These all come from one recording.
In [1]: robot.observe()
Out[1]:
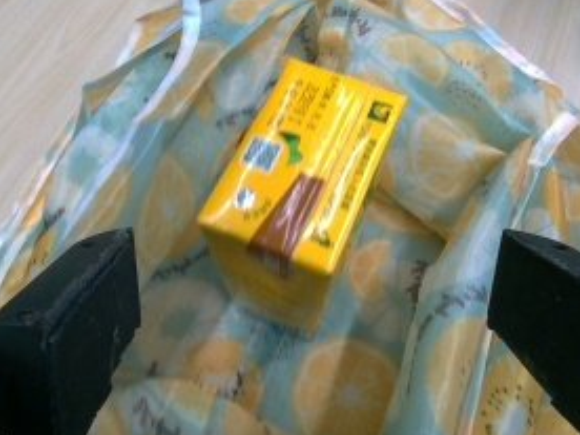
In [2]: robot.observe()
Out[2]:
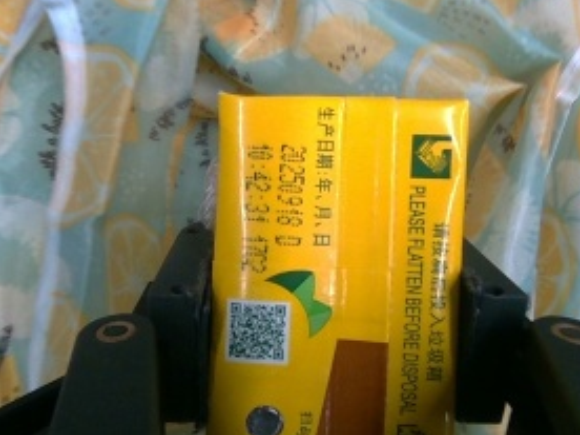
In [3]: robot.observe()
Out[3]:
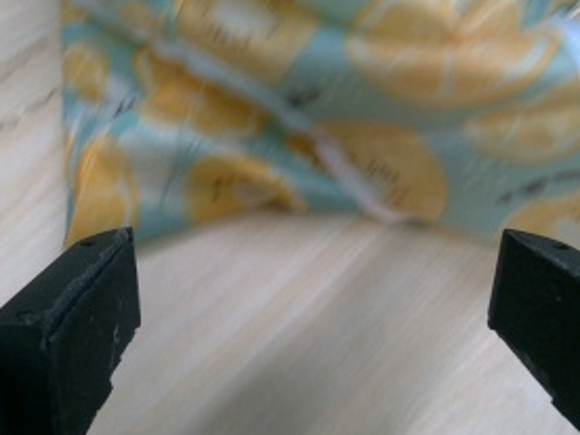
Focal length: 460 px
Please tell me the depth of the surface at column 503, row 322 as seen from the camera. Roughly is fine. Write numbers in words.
four inches

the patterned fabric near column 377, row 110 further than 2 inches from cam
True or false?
true

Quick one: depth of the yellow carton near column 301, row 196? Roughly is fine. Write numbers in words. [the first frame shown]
five inches

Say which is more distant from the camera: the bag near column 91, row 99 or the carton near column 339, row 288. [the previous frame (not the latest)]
the bag

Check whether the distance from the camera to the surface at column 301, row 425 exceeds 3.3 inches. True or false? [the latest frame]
true

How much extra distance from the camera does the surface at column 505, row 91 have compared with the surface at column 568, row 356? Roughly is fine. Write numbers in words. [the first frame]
five inches

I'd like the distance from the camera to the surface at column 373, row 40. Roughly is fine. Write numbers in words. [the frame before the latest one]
six inches

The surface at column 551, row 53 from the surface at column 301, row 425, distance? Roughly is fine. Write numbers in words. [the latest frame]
five inches

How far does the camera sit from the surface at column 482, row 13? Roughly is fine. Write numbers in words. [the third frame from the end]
twelve inches

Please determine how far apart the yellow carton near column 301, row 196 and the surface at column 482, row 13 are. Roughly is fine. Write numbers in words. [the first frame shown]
ten inches

